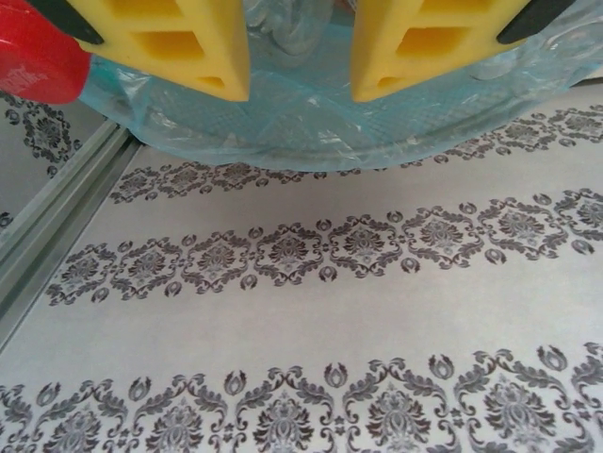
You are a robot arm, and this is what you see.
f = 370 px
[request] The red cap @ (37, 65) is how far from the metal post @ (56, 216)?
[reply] Just about 27.7 centimeters.
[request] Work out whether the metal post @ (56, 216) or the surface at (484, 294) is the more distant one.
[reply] That's the metal post @ (56, 216).
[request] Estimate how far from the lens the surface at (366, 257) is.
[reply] The surface at (366, 257) sits about 28.0 centimeters away.
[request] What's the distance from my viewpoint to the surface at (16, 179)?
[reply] The camera is 32.8 centimeters from the surface at (16, 179).
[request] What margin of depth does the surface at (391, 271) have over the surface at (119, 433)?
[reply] The surface at (391, 271) sits 6.2 centimeters further back.
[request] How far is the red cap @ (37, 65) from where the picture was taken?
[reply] Its depth is about 10.2 centimeters.
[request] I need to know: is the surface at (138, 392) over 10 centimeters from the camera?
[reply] Yep
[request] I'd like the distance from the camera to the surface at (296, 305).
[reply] It's 25.6 centimeters away.
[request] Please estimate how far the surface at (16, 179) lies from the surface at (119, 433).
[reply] About 25.1 centimeters.
